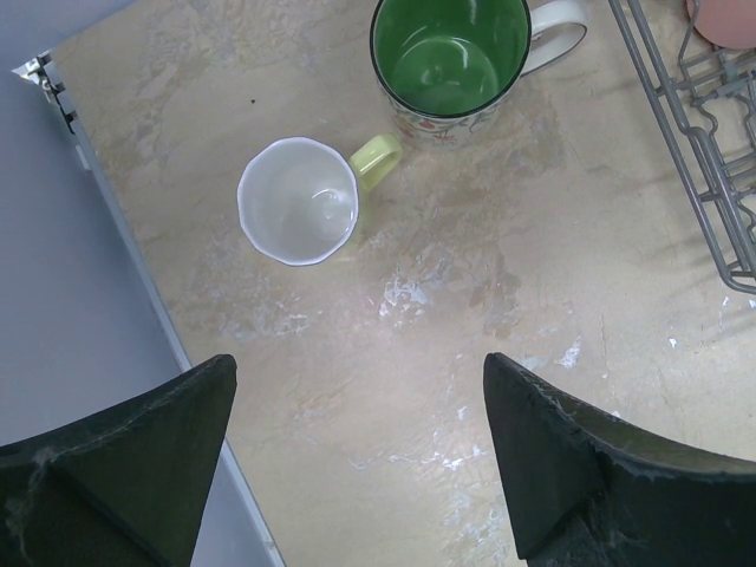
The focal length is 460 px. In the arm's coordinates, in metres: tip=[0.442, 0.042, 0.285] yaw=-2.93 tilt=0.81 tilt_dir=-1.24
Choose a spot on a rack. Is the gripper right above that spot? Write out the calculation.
Rack: pixel (715, 76)
Spot straight below the gripper: (408, 306)
Error right in the picture ≈ 0.249 m
Error up in the picture ≈ 0.189 m
Picture right, in the arm's axes = (cos(yaw), sin(yaw)) = (cos(-2.93), sin(-2.93)) = (-0.978, -0.210)
Picture up, in the arm's axes = (-sin(yaw), cos(yaw)) = (0.210, -0.978)
Move = error right × picture right + error up × picture up = 0.249 × (-0.978, -0.210) + 0.189 × (0.210, -0.978) = (-0.204, -0.237) m
Target = tip + move = (0.442, 0.042) + (-0.204, -0.237) = (0.238, -0.195) m
Length of the move = √((-0.204)² + (-0.237)²) = 0.313 m
Lined up (within 0.02 m)? 0.313 ≥ 0.02, so no
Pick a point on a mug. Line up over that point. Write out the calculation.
Mug: pixel (447, 58)
Spot straight below the gripper: (408, 306)
Error right in the picture ≈ 0.034 m
Error up in the picture ≈ 0.211 m
Picture right, in the arm's axes = (cos(yaw), sin(yaw)) = (cos(-2.93), sin(-2.93)) = (-0.978, -0.210)
Picture up, in the arm's axes = (-sin(yaw), cos(yaw)) = (0.210, -0.978)
Move = error right × picture right + error up × picture up = 0.034 × (-0.978, -0.210) + 0.211 × (0.210, -0.978) = (0.011, -0.213) m
Target = tip + move = (0.442, 0.042) + (0.011, -0.213) = (0.453, -0.171) m
Length of the move = √(0.011² + (-0.213)²) = 0.213 m
Lined up to begin with (within 0.02 m)? 0.213 ≥ 0.02, so no
